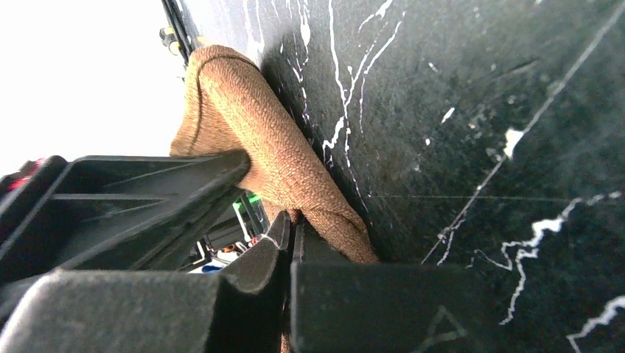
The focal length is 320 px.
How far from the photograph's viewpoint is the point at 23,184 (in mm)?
126

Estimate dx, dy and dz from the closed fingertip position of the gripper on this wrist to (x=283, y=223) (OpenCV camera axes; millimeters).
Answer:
(-4, -1, -27)

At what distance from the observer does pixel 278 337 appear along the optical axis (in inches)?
3.16

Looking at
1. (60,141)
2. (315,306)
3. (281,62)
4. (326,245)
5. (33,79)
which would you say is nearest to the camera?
(315,306)

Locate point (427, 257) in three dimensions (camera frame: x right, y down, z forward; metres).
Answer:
(0.029, 0.020, 0.080)

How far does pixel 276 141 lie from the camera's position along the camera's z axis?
0.377ft

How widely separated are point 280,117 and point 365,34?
0.178 feet

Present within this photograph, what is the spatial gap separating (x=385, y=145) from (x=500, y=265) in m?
0.036

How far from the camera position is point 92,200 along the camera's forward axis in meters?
0.130

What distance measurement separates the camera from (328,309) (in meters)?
0.031

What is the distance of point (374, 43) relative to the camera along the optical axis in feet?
0.224

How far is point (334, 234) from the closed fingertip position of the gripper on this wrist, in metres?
0.048

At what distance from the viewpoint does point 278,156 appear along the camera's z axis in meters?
0.114

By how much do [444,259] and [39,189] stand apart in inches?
6.00

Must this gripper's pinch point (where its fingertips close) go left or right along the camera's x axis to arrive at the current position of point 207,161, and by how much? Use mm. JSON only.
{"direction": "left", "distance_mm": 40}

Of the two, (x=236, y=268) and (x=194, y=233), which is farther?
(x=194, y=233)

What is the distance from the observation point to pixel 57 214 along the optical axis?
127 mm

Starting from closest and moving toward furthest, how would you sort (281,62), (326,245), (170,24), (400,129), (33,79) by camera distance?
(400,129)
(326,245)
(281,62)
(170,24)
(33,79)

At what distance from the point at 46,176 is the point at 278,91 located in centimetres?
10.4

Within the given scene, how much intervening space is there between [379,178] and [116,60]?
1.795ft

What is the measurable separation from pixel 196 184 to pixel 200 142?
0.069ft

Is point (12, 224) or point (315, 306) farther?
point (12, 224)

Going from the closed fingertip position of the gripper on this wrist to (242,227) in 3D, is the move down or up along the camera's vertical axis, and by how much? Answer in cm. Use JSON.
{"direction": "down", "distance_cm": 4.6}

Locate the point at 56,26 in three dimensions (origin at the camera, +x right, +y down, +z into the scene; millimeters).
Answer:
(-346, -206, 426)

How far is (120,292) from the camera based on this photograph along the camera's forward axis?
32 millimetres

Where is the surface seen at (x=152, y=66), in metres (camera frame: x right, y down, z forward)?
(-0.263, -0.186, 0.520)
